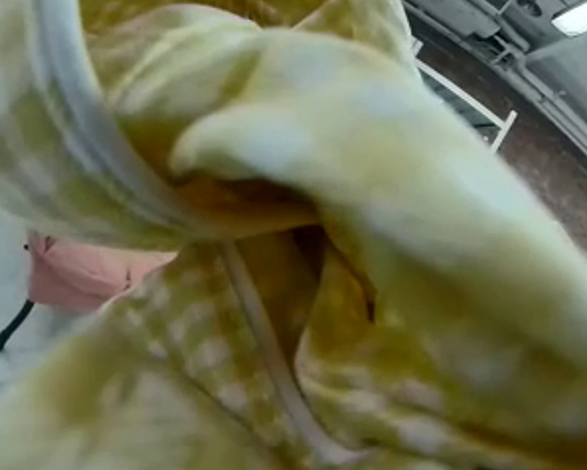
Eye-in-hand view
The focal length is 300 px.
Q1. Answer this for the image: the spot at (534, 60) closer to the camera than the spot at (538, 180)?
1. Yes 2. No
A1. 1

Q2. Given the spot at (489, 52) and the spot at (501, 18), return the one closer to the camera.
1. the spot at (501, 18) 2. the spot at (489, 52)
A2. 1

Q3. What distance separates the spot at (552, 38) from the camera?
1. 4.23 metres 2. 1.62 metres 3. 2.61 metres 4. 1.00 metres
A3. 2

